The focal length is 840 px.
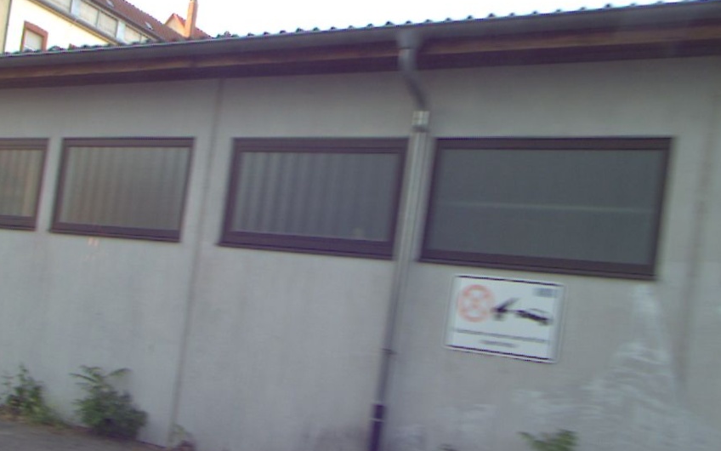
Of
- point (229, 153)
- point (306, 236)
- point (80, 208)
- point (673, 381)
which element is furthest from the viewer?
point (80, 208)

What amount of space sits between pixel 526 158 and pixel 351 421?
2548mm

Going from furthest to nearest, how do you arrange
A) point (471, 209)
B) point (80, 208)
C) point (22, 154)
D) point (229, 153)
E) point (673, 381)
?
1. point (80, 208)
2. point (22, 154)
3. point (229, 153)
4. point (471, 209)
5. point (673, 381)

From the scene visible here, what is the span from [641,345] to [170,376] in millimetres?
4409

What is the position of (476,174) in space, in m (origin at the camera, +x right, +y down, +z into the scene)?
(0.95, -0.39, 7.13)

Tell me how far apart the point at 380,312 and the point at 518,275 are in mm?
1218

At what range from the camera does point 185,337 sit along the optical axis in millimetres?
8107

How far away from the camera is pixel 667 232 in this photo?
248 inches

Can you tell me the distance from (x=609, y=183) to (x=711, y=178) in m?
0.70

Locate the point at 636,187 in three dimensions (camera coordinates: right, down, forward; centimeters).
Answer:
(205, -25, 652)

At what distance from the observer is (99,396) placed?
844 centimetres

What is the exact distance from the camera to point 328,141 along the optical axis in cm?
785

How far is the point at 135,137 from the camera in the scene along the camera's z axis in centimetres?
886

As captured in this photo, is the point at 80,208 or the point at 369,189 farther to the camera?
the point at 80,208

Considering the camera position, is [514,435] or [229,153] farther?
[229,153]

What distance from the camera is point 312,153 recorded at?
7.85m

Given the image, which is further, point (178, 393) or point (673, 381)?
point (178, 393)

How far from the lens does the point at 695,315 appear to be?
614cm

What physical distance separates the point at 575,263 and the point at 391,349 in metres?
1.60

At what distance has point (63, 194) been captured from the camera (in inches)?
365

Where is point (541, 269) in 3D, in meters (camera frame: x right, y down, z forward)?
(1.41, 0.34, 6.70)

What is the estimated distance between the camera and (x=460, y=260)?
6.99m

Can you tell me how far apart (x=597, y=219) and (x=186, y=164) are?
13.3 ft
